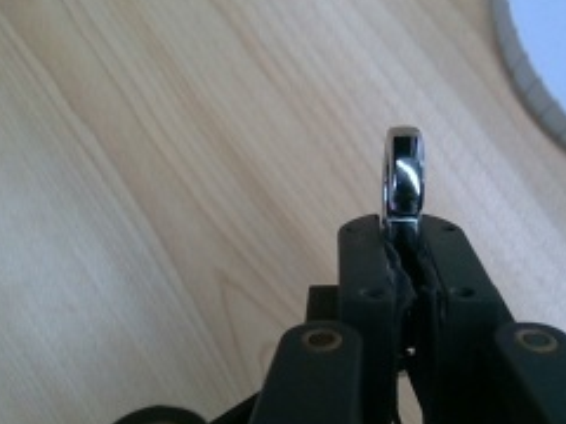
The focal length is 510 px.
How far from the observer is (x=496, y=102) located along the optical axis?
18.4cm

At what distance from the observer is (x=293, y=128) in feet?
0.637

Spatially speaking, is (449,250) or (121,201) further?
(121,201)

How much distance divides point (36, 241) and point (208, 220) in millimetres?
64

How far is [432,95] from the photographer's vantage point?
188 millimetres

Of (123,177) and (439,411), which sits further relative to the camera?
(123,177)

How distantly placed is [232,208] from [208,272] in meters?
0.025

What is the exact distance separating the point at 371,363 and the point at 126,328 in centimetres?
13.7

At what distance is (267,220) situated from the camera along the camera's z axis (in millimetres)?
191

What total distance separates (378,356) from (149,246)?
13.5cm

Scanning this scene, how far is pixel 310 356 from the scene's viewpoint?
6.9cm

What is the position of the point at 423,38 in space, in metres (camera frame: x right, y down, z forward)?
(0.054, -0.066, 0.191)

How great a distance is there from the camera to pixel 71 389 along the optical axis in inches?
7.60

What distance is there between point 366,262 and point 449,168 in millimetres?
108

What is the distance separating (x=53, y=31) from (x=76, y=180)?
60 mm

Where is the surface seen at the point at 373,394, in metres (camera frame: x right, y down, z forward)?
(0.014, 0.028, 0.076)

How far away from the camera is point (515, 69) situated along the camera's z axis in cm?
18.1

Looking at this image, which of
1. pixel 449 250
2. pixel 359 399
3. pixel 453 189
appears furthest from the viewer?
pixel 453 189

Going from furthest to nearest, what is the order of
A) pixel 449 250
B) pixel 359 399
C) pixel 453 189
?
pixel 453 189
pixel 449 250
pixel 359 399

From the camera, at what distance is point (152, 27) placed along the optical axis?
207mm

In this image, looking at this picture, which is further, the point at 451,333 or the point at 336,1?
the point at 336,1

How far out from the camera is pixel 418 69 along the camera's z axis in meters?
0.190

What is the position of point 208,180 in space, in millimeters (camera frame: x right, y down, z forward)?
(-27, -12, 196)
